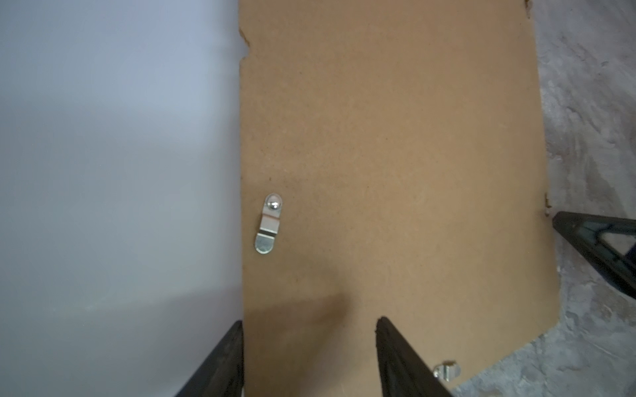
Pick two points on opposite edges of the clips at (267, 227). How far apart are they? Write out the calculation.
True span ≈ 2.5 cm
Edges: (261, 253), (276, 194)
Span in pixels = √((276 - 261)² + (253 - 194)²) = 61 px
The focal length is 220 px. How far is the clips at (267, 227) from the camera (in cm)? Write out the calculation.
Depth = focal length × true span / span in pixels = 220 × 2.5 / 61 = 9.0 cm
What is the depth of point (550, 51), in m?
0.244
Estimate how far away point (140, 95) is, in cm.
10.6
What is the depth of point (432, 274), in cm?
13.6
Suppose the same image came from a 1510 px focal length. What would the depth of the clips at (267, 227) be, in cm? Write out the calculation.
Depth = focal length × true span / span in pixels = 1510 × 2.5 / 61 = 61.9 cm
